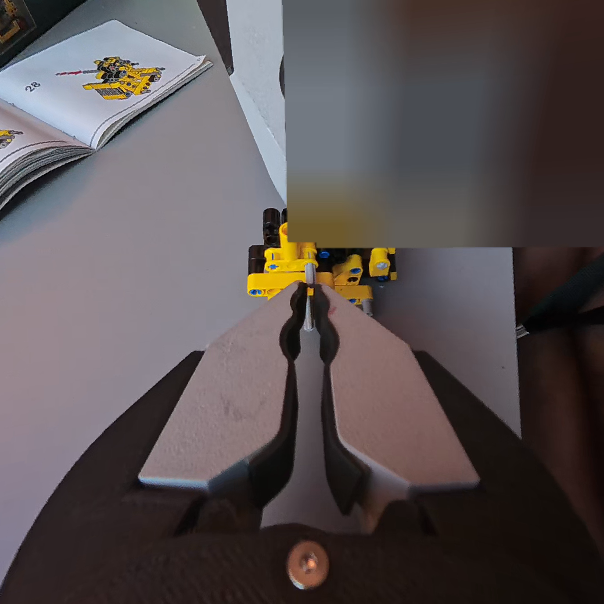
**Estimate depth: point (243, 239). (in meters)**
0.209

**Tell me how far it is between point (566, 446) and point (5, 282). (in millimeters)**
302

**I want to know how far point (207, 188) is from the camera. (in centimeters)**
22.7

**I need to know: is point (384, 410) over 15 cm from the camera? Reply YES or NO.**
NO

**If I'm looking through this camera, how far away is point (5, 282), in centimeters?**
19.1

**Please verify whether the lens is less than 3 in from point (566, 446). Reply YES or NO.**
NO

